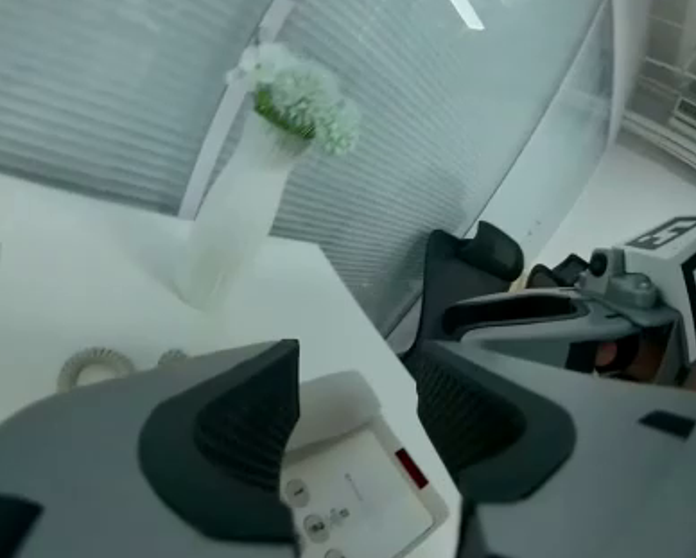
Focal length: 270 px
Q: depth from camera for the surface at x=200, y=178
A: 15.7 inches.
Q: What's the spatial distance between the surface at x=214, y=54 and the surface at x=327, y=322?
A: 17.0 inches.
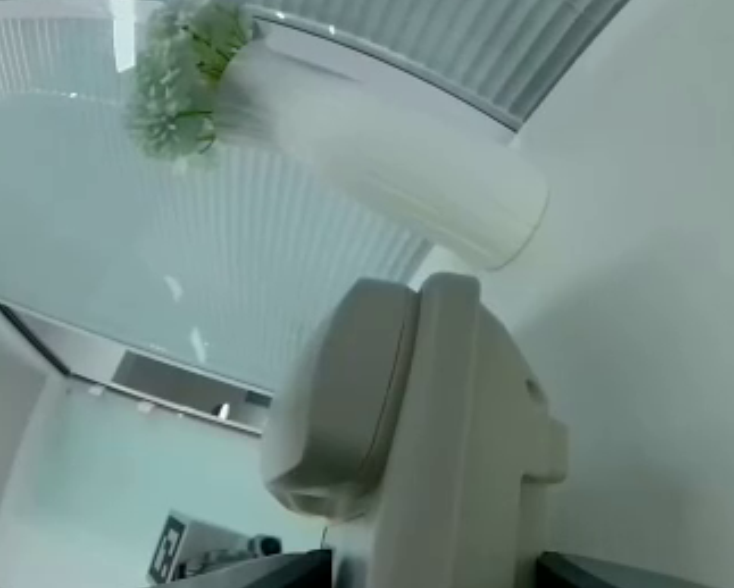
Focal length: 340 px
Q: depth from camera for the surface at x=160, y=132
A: 7.5 inches.
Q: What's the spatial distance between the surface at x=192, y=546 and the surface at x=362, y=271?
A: 19.0 inches.
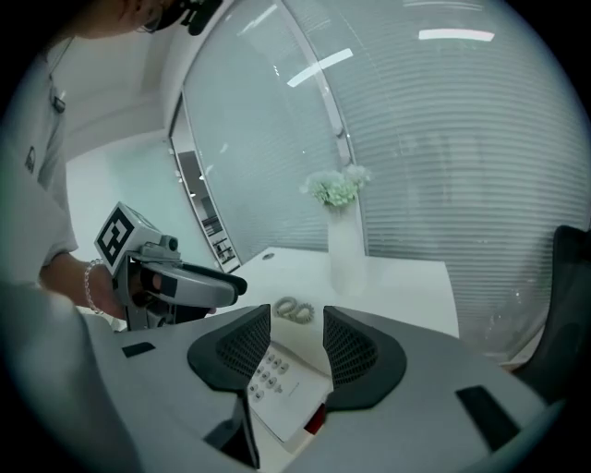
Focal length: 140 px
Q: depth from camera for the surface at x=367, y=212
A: 16.2 inches.
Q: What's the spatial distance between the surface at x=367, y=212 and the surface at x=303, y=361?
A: 16.8 inches.
